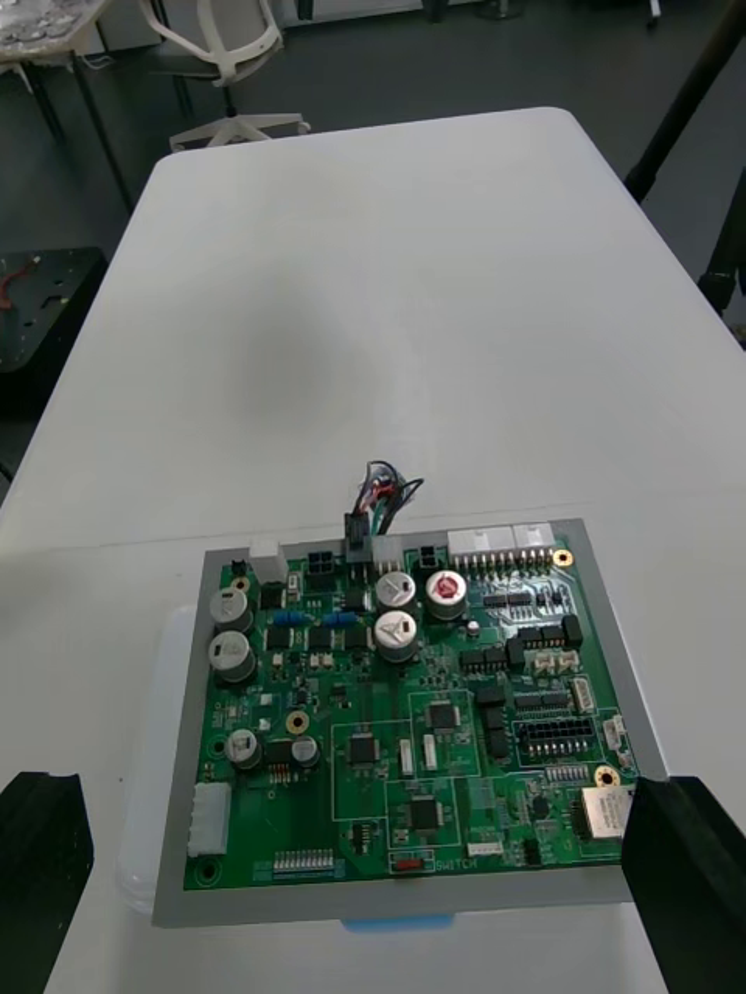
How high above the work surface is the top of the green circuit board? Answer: ~15.3 cm
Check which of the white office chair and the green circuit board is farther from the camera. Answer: The white office chair
